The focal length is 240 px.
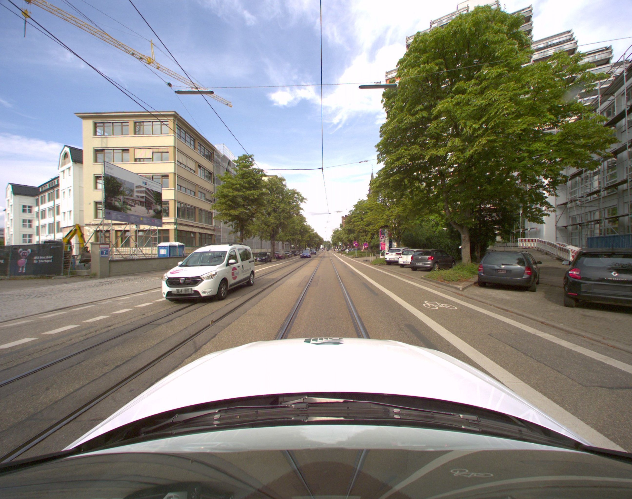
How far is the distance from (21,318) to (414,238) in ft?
108

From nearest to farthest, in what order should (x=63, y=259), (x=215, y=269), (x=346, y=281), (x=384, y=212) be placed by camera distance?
(x=215, y=269)
(x=346, y=281)
(x=63, y=259)
(x=384, y=212)

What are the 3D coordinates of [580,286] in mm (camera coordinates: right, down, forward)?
(6345, 931, 5777)

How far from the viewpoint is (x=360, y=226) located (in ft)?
137

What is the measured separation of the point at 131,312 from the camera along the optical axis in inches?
235

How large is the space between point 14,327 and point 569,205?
113 ft

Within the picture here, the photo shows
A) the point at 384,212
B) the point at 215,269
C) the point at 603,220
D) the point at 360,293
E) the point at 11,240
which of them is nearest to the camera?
the point at 215,269

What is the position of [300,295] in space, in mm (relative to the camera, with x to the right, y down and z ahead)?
(-655, 1541, 7774)

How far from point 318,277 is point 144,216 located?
14.2m

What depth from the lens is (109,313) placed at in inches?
236

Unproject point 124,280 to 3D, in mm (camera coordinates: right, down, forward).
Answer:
(-10633, 1759, 12841)

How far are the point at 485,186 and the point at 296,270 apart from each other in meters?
13.7

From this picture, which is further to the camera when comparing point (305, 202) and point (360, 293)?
point (305, 202)

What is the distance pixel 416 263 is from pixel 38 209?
98.5m

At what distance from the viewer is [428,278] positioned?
11096 mm

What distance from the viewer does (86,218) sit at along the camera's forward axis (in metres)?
34.1

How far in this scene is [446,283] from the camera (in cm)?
944

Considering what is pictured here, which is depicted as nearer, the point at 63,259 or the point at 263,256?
the point at 63,259

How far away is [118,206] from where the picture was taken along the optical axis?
1517 cm

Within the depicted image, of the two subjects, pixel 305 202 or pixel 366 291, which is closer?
pixel 366 291

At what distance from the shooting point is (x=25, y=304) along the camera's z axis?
760cm

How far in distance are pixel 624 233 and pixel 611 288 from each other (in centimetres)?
1614

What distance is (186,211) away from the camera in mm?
37099
